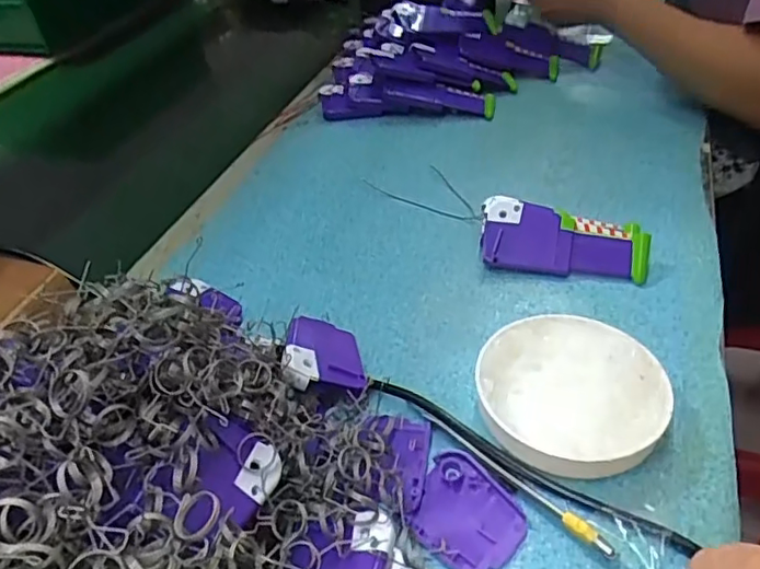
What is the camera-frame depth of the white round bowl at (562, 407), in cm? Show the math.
Edge pixels: (477, 396), (674, 396)
True size across the line of sight ≈ 11.5 cm
Apparent size = 674 - 477 = 197 px
Focal length ≈ 630 px
Distance = focal length · true size / apparent size = 630 · 11.5 / 197 = 36.8 cm
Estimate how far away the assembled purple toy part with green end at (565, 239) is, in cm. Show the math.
Edge pixels: (481, 230), (650, 250)
True size across the line of sight ≈ 13.1 cm
Apparent size = √((650 - 481)² + (250 - 230)²) = 170 px
Distance = focal length · true size / apparent size = 630 · 13.1 / 170 = 48.5 cm
